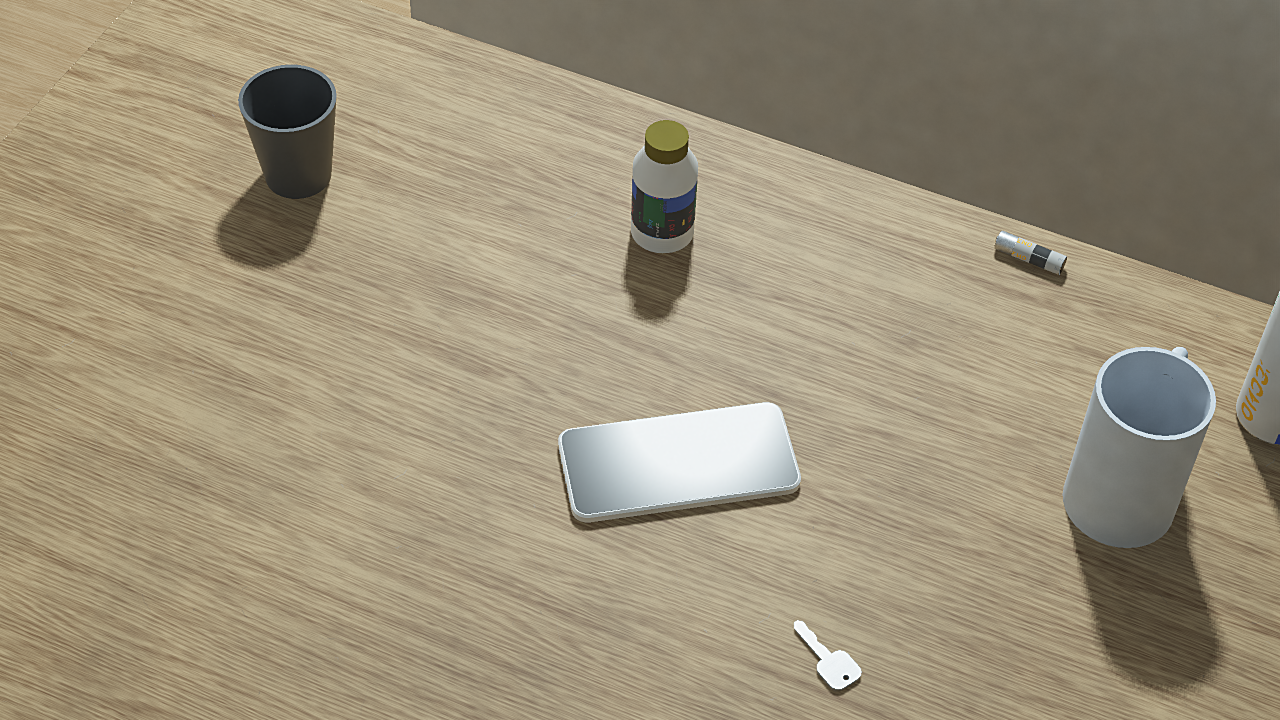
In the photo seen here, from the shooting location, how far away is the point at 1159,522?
4.374ft

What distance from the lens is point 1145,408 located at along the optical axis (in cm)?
134.6

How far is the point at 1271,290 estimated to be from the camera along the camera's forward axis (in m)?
1.957

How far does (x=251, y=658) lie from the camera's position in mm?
1280

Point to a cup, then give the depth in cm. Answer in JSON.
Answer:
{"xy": [290, 107], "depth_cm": 152.4}

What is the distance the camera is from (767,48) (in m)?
2.010

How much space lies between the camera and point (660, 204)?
146.2 centimetres

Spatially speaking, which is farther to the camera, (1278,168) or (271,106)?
(1278,168)

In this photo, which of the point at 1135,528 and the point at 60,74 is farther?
the point at 60,74

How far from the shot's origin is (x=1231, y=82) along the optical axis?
180.7cm

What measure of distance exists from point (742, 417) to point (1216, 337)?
0.343 meters

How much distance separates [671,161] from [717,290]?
10.1 cm

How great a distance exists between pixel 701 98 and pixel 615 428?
77.5cm

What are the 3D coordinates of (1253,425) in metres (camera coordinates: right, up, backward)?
(0.407, -0.043, -1.397)

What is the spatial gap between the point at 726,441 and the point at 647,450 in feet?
0.173

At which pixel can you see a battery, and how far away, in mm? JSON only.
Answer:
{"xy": [1030, 252], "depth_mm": 1492}

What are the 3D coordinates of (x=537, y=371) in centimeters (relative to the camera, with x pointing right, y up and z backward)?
(-7.0, -0.8, -142.9)

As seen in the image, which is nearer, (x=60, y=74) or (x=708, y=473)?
(x=708, y=473)

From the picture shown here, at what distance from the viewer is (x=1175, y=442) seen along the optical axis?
1.263 metres
